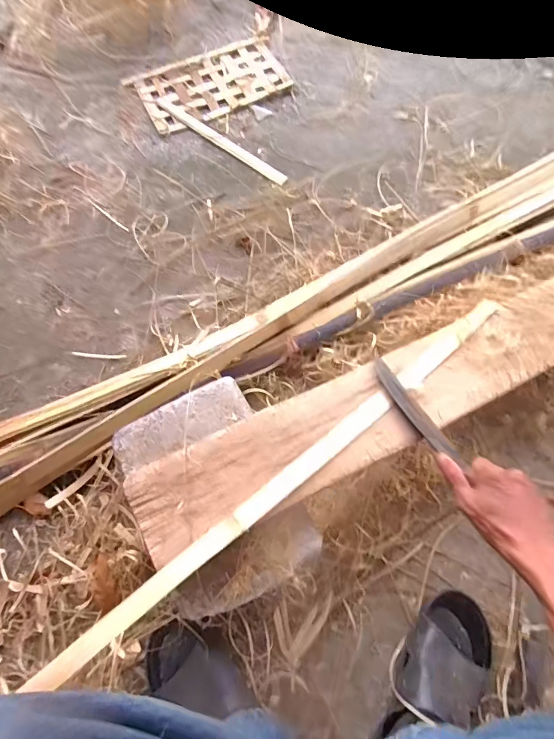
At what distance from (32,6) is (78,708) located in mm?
1503

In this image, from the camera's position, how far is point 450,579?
1.976ft

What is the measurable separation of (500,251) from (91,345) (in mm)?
750

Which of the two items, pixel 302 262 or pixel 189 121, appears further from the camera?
pixel 189 121

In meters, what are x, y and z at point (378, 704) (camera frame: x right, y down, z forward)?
(0.131, 0.432, 0.548)

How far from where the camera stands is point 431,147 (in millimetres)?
913

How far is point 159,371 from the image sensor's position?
0.677 metres

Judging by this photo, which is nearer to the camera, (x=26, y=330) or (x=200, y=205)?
(x=26, y=330)

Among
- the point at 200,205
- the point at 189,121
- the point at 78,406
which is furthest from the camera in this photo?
the point at 189,121

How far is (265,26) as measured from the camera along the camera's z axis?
1.105m

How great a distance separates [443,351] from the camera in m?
0.616

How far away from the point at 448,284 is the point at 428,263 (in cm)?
6.0

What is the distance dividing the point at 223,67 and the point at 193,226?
1.620ft

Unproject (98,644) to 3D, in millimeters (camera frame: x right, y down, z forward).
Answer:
(-177, 273, 422)

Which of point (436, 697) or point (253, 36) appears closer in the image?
point (436, 697)

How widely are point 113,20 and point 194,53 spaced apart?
240 mm

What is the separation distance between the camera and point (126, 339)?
0.771m

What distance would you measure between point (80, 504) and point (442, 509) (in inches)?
21.72

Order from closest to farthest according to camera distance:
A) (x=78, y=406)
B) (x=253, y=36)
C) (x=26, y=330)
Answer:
1. (x=78, y=406)
2. (x=26, y=330)
3. (x=253, y=36)

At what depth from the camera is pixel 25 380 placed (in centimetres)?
73.6

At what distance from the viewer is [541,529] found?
0.457 m

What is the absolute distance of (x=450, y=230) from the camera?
800 millimetres

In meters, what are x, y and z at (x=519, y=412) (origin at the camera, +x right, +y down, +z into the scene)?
(0.393, 0.070, 0.689)
